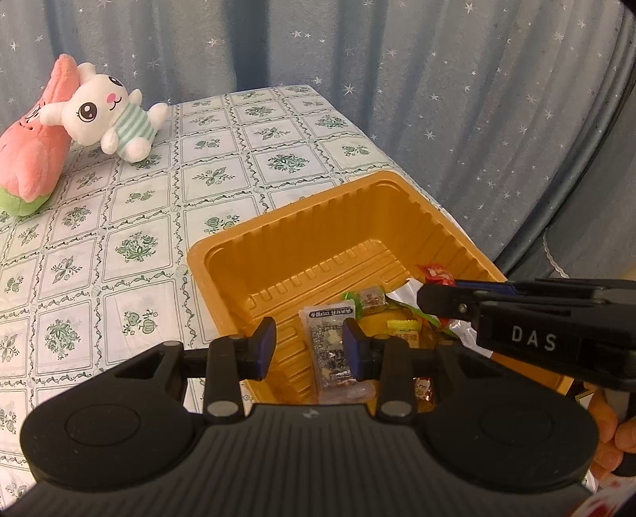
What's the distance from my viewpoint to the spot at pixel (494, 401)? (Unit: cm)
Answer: I'd estimate 5.5 centimetres.
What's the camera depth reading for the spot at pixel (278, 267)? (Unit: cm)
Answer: Close to 26.3 centimetres.
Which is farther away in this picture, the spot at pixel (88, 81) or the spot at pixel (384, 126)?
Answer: The spot at pixel (384, 126) sits farther back.
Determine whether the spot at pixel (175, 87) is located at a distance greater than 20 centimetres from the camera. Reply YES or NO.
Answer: YES.
